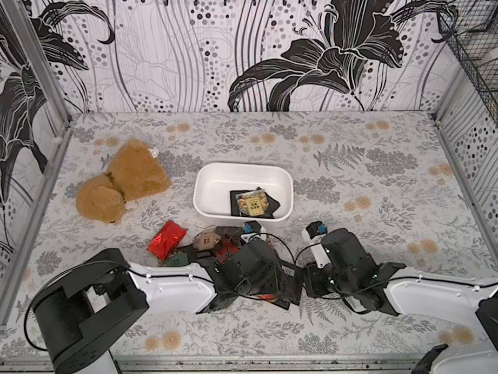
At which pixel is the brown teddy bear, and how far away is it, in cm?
(136, 171), 97.1 cm
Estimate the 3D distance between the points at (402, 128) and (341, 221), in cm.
40.2
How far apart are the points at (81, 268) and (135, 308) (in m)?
0.089
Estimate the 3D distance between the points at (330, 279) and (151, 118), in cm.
73.3
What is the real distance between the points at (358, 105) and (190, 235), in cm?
67.2
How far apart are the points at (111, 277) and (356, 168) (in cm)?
78.9
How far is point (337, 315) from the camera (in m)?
0.852
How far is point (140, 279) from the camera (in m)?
0.509
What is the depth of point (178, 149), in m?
1.155
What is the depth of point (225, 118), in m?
1.236
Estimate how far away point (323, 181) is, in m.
1.080
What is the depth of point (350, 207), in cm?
102.6
